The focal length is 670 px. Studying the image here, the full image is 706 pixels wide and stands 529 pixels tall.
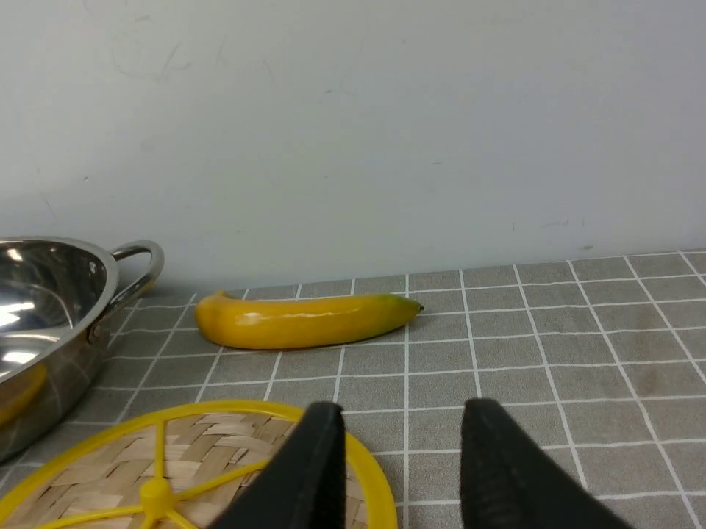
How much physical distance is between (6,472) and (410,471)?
24.1 centimetres

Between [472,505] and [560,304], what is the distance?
0.414 metres

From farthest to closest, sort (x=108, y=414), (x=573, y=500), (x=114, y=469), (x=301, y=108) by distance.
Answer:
(x=301, y=108) → (x=108, y=414) → (x=114, y=469) → (x=573, y=500)

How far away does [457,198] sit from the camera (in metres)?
0.553

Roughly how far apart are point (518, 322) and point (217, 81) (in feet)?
0.958

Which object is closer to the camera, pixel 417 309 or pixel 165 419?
pixel 165 419

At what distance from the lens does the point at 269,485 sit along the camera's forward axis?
8.6 cm

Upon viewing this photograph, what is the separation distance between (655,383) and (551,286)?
0.450 feet

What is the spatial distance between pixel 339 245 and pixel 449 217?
0.321 feet

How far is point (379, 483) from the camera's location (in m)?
0.338

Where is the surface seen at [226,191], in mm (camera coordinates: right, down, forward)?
(-105, -61, 560)

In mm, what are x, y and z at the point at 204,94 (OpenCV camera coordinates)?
(-114, -132, 525)

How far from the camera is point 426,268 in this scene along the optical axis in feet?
1.919

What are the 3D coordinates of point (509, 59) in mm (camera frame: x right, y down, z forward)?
(118, -155, 501)

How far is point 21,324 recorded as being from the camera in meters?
0.538

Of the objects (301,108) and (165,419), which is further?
(301,108)

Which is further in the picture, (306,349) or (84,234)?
(84,234)

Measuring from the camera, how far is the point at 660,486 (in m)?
0.326

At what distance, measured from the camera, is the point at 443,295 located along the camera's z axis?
53.0 centimetres

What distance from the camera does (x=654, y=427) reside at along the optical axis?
1.194 ft

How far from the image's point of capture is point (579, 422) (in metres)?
0.376

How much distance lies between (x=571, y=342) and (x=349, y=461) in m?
0.184

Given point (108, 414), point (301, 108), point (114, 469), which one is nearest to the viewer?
point (114, 469)
